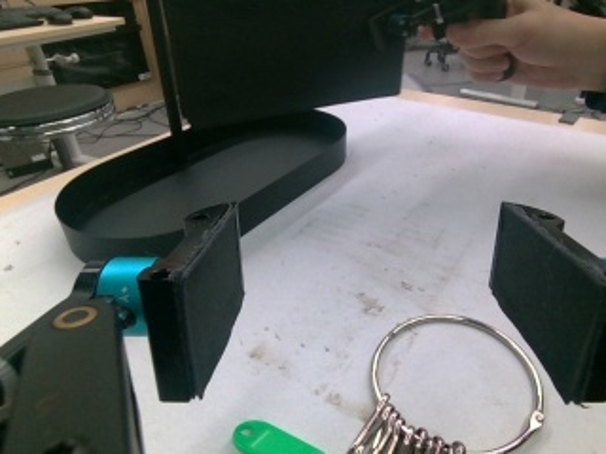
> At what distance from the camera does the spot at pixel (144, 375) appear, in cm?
22.6 cm.
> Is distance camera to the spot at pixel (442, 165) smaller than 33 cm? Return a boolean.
false
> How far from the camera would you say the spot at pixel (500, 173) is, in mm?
Around 400 mm.
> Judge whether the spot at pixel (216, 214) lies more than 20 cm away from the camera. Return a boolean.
false
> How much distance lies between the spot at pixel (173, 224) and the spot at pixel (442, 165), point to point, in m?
Approximately 0.269 m.
